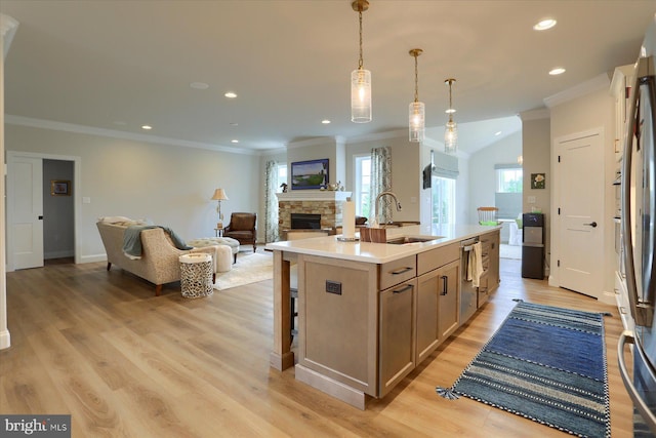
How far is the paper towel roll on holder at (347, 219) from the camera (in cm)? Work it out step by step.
Edges: (348, 197), (348, 241)
Physical size ~ 32.1 cm
Apparent size = 241 - 197 = 44 px
Focal length ~ 340 px
Depth = focal length * physical size / apparent size = 340 * 32.1 / 44 = 248.0 cm
